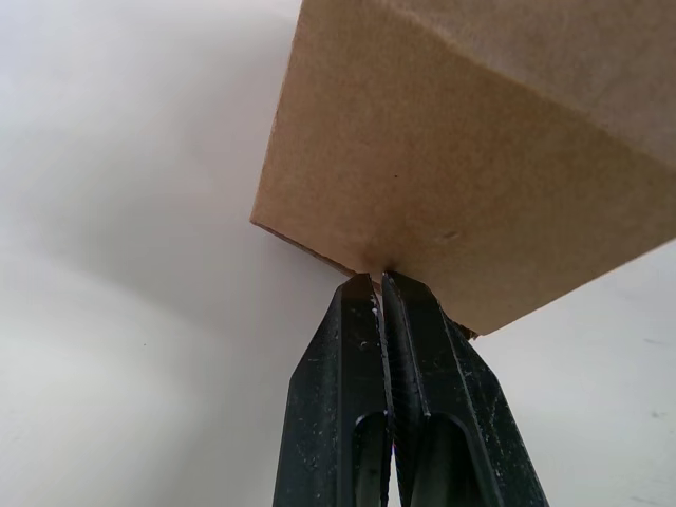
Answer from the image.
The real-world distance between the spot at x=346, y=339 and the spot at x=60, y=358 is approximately 0.074 metres.
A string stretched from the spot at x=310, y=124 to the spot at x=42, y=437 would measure 0.090 metres.
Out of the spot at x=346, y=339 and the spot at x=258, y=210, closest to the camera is the spot at x=346, y=339.
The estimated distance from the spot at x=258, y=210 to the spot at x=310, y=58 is 0.050 metres.
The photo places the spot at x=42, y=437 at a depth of 0.091 metres.
